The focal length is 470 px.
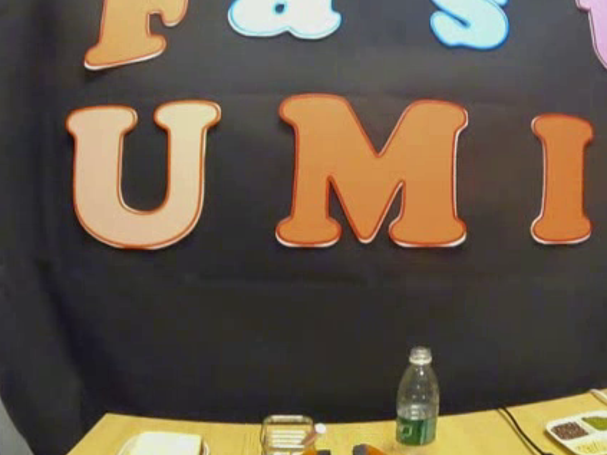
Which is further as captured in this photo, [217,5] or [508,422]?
[217,5]

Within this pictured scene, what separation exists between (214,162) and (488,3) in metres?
0.654

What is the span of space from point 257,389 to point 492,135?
72.6 cm

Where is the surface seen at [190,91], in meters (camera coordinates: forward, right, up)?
(0.848, -0.226, 0.302)

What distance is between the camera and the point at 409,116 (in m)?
0.794

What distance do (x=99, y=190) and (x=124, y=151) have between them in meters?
0.101

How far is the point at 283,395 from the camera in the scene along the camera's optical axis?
0.871 m

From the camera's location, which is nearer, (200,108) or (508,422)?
(508,422)

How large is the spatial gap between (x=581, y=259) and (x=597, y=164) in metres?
0.213

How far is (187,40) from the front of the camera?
32.93 inches

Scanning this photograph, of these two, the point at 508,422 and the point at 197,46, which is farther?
the point at 197,46

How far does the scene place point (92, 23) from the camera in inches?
32.25

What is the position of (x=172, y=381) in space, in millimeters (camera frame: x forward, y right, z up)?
(892, -279, -365)

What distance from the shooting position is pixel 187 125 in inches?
33.30

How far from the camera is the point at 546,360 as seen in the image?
782mm

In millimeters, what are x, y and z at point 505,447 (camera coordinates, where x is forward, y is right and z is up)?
(598, 313, -398)

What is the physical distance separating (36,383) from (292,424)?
2.024ft

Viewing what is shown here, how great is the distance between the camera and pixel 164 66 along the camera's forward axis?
0.842 metres

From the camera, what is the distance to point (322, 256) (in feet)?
2.756

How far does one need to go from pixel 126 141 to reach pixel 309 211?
397 millimetres

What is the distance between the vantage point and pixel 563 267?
0.774 meters
